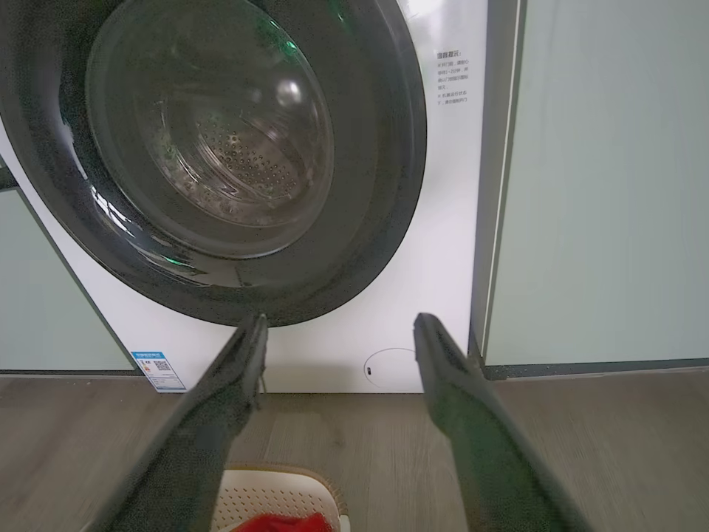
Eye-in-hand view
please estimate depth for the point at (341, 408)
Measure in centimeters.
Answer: 66.1 centimeters
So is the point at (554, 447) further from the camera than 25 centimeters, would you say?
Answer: yes
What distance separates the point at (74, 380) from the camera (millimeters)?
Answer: 818 millimeters
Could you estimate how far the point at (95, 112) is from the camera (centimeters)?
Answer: 41.4 centimeters
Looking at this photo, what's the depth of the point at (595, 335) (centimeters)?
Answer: 55.8 centimeters
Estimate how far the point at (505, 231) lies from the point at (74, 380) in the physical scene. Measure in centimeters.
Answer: 97.2 centimeters
